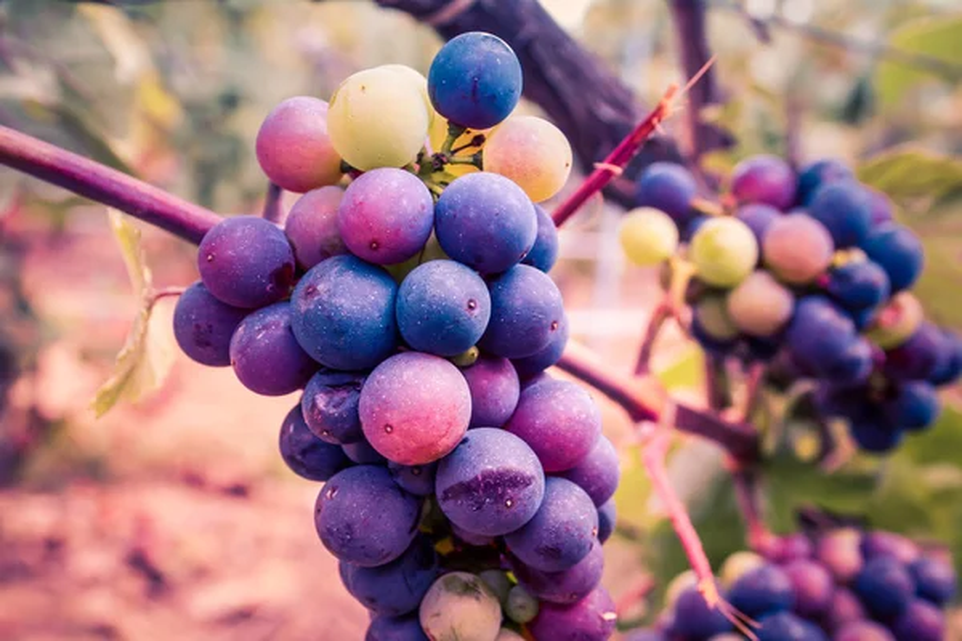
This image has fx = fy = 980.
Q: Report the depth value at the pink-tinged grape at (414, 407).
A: ~13 cm.
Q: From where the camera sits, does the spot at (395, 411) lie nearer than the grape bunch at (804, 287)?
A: Yes.
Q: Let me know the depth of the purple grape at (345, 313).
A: ~13 cm.
